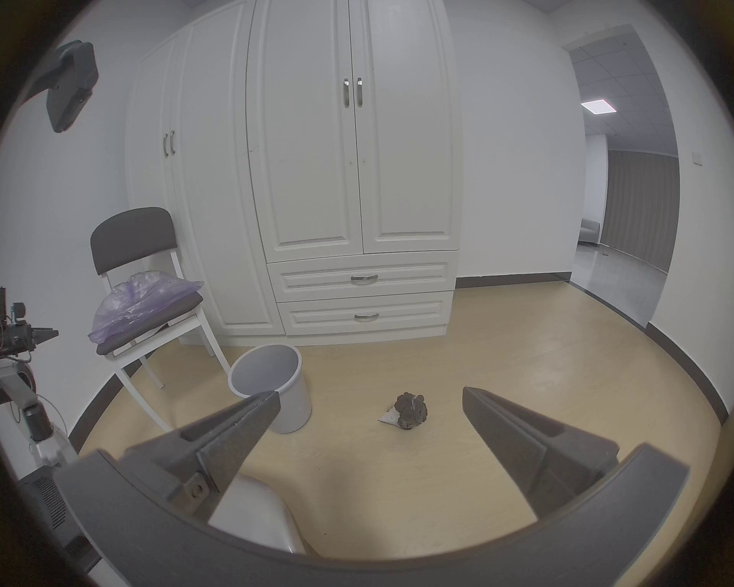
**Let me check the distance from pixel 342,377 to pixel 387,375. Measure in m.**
0.182 m

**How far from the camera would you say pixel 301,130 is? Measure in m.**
0.549 m

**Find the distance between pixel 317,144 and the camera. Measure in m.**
0.576 m

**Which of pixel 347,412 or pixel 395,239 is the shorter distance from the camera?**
pixel 347,412

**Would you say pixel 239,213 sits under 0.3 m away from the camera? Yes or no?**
no

